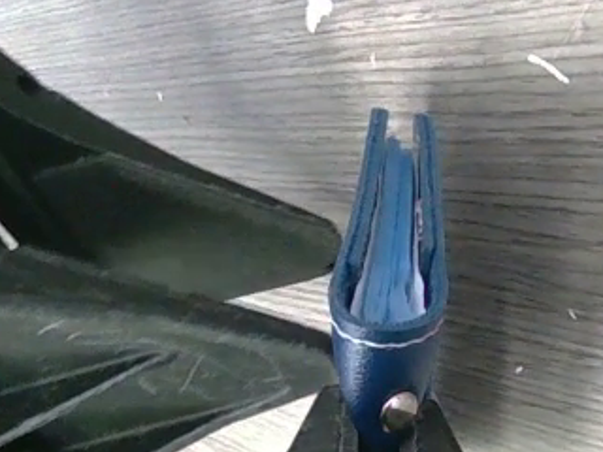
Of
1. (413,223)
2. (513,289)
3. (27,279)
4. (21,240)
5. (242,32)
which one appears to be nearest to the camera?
(413,223)

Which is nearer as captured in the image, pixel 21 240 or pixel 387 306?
pixel 387 306

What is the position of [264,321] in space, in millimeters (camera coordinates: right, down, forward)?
(-7, 20, 171)

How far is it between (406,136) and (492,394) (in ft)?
0.22

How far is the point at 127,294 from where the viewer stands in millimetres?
165

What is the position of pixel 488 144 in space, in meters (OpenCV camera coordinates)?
(0.040, -0.017, 0.172)

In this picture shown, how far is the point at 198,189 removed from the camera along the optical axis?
0.19 metres

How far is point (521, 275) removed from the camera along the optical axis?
17.7 centimetres

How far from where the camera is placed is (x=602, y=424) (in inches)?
6.75

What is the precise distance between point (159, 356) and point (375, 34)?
0.280 ft

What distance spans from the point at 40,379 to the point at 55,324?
0.02 metres

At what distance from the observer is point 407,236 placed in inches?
5.04

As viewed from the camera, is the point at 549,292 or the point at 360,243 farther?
the point at 549,292

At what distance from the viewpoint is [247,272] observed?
8.22 inches

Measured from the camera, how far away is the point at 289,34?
21.0cm

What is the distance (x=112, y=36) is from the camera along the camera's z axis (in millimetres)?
277

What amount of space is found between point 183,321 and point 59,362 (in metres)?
0.03

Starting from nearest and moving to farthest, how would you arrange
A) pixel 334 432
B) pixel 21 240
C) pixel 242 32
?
pixel 334 432, pixel 21 240, pixel 242 32

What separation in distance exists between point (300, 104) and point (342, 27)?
1.09 inches

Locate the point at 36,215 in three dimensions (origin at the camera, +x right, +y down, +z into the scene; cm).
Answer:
(-6.1, -0.2, 19.9)

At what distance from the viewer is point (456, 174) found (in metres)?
0.18

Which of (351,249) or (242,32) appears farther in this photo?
(242,32)

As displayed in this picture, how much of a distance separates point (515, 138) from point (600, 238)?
2.7 centimetres
